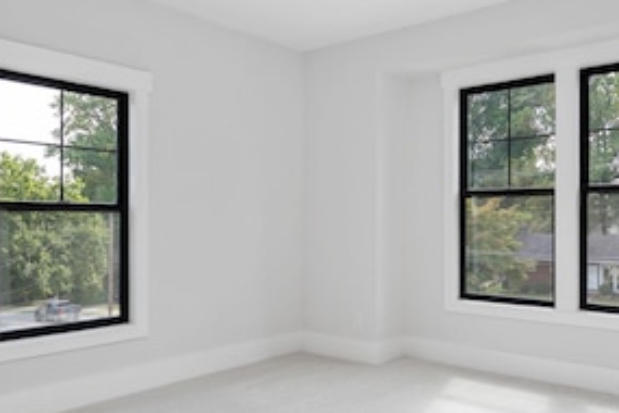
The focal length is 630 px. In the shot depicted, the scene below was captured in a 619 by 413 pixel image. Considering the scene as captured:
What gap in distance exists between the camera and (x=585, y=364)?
4147 millimetres

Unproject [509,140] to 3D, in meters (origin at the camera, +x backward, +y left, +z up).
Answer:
(-4.76, -1.57, 0.51)

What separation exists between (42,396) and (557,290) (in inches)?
135

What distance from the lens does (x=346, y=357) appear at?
5.21m

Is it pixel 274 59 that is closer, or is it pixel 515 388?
pixel 515 388

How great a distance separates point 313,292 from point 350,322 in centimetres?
49

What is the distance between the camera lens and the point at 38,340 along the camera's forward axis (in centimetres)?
389

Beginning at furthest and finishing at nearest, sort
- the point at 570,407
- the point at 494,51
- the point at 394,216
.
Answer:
1. the point at 394,216
2. the point at 494,51
3. the point at 570,407

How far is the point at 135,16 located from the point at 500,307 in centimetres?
335

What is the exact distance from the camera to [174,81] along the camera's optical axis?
4.66m

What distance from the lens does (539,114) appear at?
15.1ft

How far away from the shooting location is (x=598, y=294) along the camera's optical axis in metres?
4.20

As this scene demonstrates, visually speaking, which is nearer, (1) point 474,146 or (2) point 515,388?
(2) point 515,388

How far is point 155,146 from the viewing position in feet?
14.8

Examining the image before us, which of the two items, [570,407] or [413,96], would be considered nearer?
[570,407]

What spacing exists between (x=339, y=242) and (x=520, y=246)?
1.50 m

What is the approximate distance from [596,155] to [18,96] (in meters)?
3.77

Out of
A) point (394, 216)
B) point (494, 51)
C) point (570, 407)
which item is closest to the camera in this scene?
point (570, 407)

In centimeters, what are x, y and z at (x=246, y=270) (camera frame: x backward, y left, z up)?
(-513, 48, -52)

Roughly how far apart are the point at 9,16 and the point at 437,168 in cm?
316

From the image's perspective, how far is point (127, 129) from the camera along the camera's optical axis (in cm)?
448

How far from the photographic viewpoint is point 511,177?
4733 mm

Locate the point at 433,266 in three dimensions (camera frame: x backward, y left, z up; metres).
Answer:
(-5.13, -1.05, -0.50)
